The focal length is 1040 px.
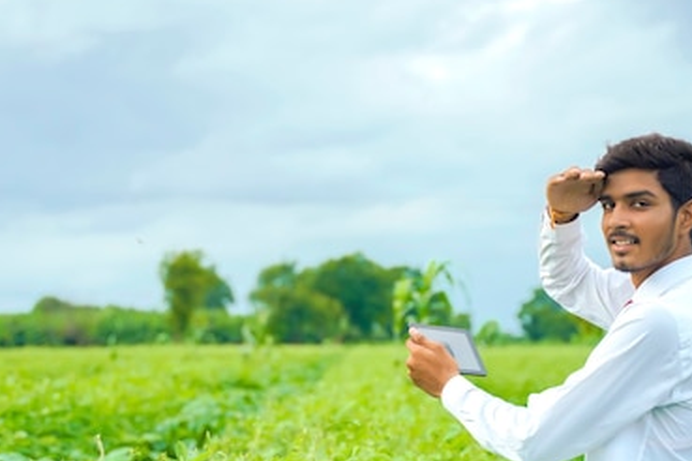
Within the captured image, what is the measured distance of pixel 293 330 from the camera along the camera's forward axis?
70.9 meters

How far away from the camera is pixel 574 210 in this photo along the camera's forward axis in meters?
3.13

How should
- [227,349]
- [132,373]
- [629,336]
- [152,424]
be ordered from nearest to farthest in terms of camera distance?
[629,336], [152,424], [132,373], [227,349]

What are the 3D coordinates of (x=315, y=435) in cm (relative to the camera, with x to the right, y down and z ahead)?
(-11, 74, 373)

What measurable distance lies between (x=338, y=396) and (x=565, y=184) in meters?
6.22

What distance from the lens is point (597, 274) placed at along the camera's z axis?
3.42 metres

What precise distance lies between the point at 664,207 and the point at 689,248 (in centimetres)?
17

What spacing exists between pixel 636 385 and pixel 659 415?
165 millimetres

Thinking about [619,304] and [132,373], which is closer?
[619,304]

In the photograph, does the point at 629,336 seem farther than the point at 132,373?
No

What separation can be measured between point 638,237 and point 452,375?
2.00ft

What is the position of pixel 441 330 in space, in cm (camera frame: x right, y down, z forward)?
(28, 29, 302)

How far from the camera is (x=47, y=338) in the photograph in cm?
4997

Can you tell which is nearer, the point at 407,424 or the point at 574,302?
the point at 574,302

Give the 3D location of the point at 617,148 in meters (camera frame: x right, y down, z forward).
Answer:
(0.73, -0.22, 2.84)

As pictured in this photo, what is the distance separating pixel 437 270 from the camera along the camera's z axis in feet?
45.3

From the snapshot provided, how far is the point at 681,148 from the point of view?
2780 millimetres

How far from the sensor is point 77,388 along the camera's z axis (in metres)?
8.81

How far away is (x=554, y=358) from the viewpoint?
2090cm

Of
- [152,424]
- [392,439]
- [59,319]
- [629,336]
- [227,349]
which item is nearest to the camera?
[629,336]

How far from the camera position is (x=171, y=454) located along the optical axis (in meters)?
7.03

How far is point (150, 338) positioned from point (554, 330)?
20.4 m

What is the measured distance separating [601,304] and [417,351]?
0.85m
